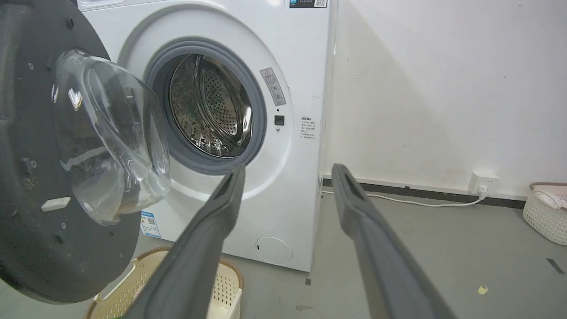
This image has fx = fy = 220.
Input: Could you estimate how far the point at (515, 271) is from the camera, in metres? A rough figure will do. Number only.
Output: 0.65
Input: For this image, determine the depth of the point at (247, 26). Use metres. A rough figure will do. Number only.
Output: 0.42
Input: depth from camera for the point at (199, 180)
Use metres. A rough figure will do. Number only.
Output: 0.63
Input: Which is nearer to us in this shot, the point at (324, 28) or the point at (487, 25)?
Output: point at (324, 28)
